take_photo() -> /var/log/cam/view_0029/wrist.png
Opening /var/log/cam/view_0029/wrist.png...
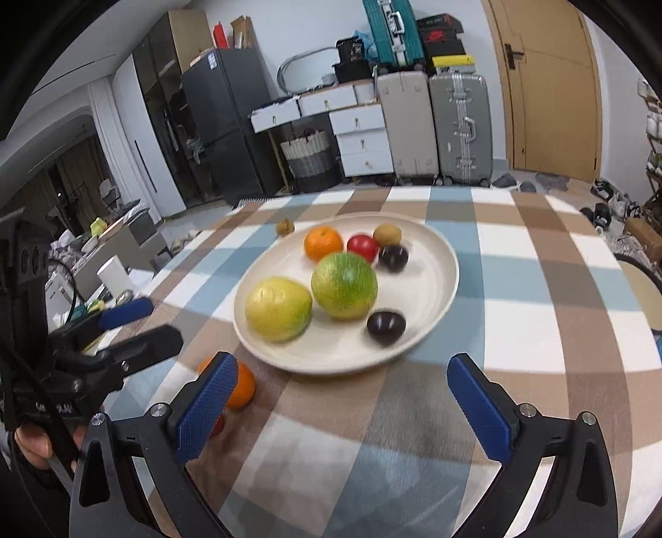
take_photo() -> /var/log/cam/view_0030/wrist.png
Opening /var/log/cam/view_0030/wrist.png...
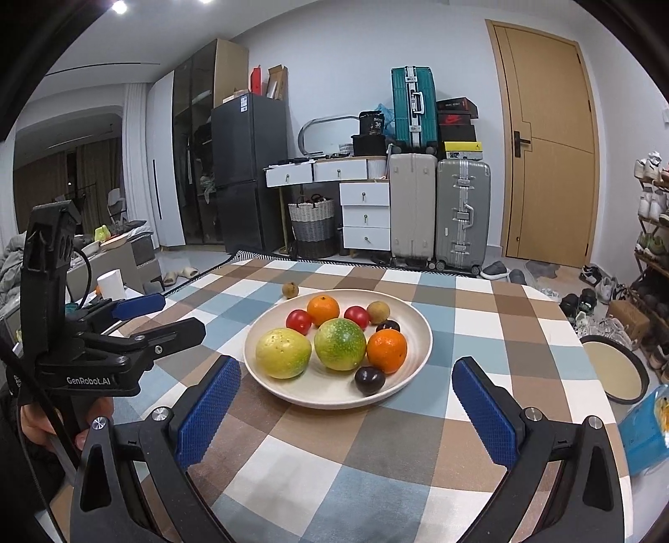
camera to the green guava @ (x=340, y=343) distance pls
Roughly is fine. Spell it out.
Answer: Twenty-two centimetres.
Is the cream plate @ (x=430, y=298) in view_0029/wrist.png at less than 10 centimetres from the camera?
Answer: No.
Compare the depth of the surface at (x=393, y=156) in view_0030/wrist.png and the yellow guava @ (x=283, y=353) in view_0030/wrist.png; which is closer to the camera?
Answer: The yellow guava @ (x=283, y=353) in view_0030/wrist.png.
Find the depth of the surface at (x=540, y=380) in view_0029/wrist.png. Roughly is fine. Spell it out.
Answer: Twelve centimetres.
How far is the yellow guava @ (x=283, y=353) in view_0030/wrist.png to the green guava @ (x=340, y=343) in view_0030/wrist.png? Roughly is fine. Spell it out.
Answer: Five centimetres.
